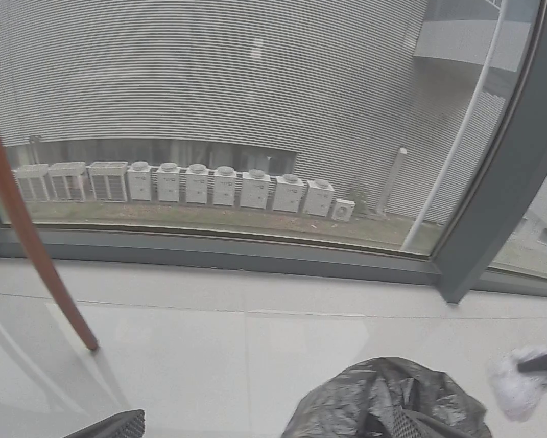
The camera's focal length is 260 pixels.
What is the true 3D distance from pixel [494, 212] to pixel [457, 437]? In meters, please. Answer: Somewhere around 0.800 meters.
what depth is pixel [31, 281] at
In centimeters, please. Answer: 48.5 centimeters.
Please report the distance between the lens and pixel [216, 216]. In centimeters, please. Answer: Looks like 66.9 centimeters.
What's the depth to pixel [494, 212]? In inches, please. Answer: About 24.5 inches.
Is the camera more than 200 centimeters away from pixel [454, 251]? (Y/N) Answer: N
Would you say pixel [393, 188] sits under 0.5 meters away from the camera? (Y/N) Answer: N
